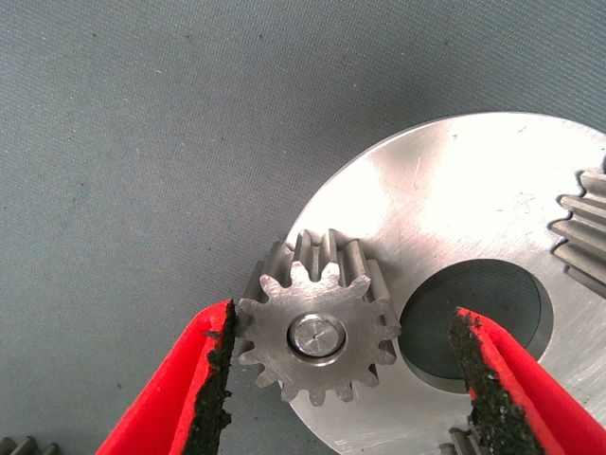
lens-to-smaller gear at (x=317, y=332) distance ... 9 cm
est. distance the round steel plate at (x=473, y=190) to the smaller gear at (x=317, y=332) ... 6 cm
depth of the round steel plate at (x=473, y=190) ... 10 cm
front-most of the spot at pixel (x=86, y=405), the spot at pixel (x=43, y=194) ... the spot at pixel (x=43, y=194)
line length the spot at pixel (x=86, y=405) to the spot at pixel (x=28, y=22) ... 14 cm
